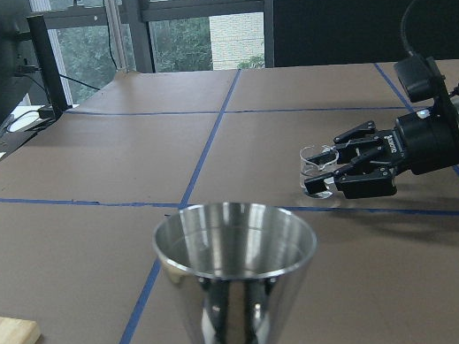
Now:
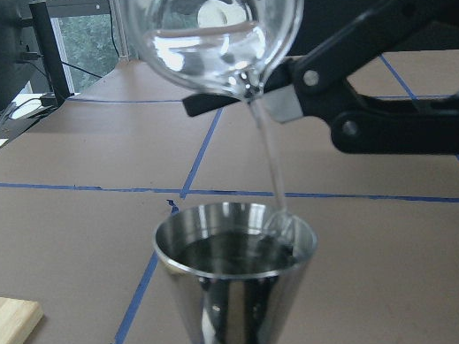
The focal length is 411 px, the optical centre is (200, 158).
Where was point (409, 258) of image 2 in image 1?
[409, 273]
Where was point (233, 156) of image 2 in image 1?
[231, 168]
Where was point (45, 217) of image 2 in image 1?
[43, 232]
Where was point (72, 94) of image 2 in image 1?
[69, 106]
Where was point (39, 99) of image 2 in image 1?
[37, 111]
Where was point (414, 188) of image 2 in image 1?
[412, 201]
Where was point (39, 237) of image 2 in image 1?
[37, 253]
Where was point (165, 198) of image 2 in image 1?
[164, 213]
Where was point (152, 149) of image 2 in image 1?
[150, 162]
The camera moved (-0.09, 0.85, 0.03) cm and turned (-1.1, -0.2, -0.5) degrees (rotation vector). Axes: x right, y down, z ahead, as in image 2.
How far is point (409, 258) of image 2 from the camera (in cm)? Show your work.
In image 1: (409, 273)
Lens distortion: small
Corrected for the turn = (409, 273) rotated by (1.1, 0.2, 0.5) degrees = (409, 267)
Disparity in y = 267 - 258 = 9 px, too small to triangulate
Depth by eye ≈ 43.4 cm
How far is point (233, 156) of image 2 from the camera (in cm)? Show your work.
In image 1: (231, 168)
Lens distortion: small
Corrected for the turn = (231, 168) rotated by (1.1, 0.2, 0.5) degrees = (232, 160)
Disparity in y = 160 - 156 = 4 px, too small to triangulate
Depth by eye ≈ 68.6 cm
